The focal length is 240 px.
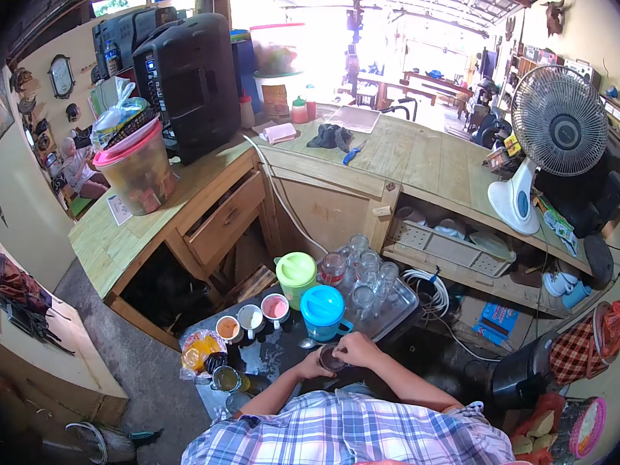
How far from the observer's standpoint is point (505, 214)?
61.1 centimetres

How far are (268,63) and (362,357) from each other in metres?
1.135

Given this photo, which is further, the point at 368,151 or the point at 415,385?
the point at 368,151

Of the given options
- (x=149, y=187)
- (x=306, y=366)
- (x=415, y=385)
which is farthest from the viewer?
(x=149, y=187)

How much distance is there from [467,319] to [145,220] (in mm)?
1690

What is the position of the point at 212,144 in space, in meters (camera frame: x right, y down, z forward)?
(-0.419, -0.371, 0.914)

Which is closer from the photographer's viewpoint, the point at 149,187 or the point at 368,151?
the point at 149,187

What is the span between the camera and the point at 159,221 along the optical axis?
63.8cm

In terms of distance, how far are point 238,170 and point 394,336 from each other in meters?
0.814

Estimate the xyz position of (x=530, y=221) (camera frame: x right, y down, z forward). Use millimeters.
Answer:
(772, -33, 568)

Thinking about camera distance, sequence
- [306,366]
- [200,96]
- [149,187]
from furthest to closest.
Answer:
[200,96]
[149,187]
[306,366]

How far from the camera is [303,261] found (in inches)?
25.48

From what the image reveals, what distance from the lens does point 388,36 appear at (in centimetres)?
675.3

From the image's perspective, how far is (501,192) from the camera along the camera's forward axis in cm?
66.5

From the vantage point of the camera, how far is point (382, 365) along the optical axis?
447 millimetres

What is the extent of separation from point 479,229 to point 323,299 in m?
0.810

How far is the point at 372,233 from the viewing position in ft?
3.107

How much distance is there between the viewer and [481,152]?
0.907 metres

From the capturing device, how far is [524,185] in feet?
1.928

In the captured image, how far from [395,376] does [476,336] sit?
119.1 cm

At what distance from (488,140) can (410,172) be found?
323.4 centimetres

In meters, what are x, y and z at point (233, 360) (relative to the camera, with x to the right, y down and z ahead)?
(-0.252, 0.415, 0.669)

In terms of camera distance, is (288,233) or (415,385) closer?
(415,385)
